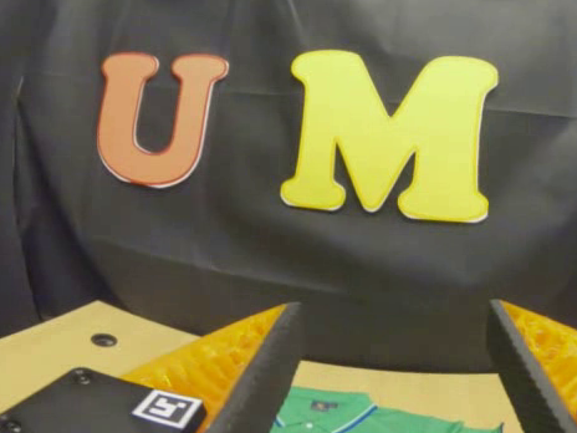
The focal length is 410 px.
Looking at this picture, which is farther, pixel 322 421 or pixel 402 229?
pixel 402 229

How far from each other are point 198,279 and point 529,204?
62.6 centimetres

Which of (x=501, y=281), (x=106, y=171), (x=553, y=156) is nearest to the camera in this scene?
(x=553, y=156)

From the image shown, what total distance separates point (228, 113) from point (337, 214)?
11.24 inches

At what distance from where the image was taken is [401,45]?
60.1cm

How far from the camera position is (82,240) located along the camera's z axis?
85.5 centimetres

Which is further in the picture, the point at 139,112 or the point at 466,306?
the point at 139,112

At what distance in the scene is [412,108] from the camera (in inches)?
24.04

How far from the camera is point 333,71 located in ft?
2.115

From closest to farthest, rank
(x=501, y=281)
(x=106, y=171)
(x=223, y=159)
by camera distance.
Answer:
(x=501, y=281) < (x=223, y=159) < (x=106, y=171)

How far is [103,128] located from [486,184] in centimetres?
76.8

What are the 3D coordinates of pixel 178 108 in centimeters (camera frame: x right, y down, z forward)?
(-22.1, -22.1, 73.3)

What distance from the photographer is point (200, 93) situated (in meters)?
0.715

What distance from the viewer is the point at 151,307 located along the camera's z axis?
2.757 ft

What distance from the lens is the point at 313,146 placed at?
674 mm

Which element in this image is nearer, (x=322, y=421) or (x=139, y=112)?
(x=322, y=421)

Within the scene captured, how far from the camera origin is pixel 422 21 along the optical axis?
1.918 ft

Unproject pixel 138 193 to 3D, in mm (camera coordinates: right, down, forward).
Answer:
(-309, -38, 783)

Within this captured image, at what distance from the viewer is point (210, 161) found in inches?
28.72

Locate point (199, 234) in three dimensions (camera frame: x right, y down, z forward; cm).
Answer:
(-17.1, 4.4, 75.9)

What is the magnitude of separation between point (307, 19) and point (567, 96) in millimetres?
494

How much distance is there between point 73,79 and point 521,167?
954mm

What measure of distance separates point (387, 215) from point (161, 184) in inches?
17.13
